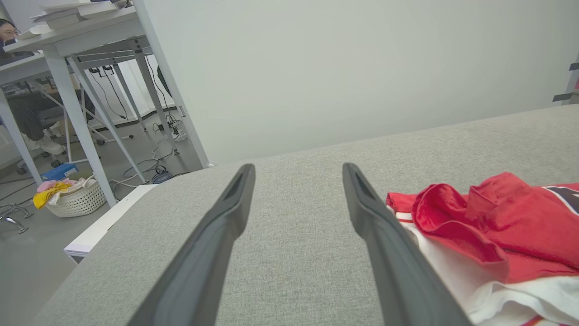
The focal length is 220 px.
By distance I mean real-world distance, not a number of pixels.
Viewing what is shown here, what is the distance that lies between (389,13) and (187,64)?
0.554 metres

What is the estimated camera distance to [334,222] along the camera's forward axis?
0.887 ft

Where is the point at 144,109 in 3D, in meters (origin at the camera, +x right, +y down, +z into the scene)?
(-1.716, -0.545, 2.560)

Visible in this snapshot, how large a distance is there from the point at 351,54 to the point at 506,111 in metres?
0.534

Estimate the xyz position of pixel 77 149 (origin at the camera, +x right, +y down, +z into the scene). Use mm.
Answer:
(-2054, -61, 2051)

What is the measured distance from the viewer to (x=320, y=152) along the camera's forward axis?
0.443 meters

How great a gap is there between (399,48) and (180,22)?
0.582 metres

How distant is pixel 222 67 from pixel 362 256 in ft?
1.939

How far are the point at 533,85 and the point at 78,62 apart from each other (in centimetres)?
184.0

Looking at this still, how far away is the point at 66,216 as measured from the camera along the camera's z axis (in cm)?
109.8

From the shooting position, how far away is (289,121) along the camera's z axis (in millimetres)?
696

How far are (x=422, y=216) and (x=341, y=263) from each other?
93mm

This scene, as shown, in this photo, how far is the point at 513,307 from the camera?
0.140 meters

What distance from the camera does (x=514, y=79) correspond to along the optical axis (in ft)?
2.016

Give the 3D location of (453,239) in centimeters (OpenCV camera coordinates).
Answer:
(13.5, 6.9, 17.6)

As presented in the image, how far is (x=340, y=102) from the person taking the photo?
661 millimetres

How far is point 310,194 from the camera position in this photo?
32.5 cm

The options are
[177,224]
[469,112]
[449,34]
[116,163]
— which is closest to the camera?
[177,224]

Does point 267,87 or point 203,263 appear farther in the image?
point 267,87

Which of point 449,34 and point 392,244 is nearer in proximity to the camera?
point 392,244

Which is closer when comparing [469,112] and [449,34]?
[449,34]

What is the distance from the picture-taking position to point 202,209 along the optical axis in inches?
13.90

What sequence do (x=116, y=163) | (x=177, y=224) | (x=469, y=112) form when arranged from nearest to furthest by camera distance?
(x=177, y=224) → (x=469, y=112) → (x=116, y=163)
